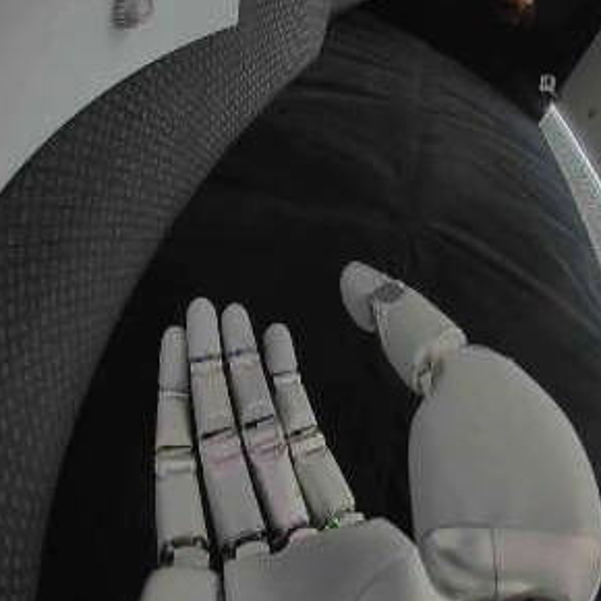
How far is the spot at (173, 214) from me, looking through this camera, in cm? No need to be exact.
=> The depth is 30 centimeters.
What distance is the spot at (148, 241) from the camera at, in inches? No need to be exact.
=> I'd say 10 inches.
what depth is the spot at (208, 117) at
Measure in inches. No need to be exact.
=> 12 inches, roughly.
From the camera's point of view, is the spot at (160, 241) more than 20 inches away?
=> No
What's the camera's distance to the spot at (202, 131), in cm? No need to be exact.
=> I'd estimate 30 centimeters.
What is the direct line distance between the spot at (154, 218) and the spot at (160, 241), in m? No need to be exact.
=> Approximately 0.03 meters.
